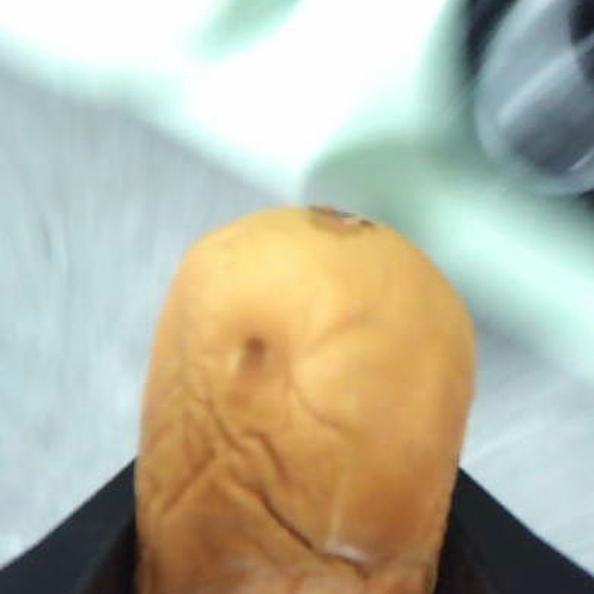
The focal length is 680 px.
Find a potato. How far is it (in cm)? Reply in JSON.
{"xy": [298, 451], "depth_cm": 8.4}
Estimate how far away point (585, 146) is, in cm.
11.8
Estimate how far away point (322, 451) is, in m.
0.084
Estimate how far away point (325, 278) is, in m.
0.088
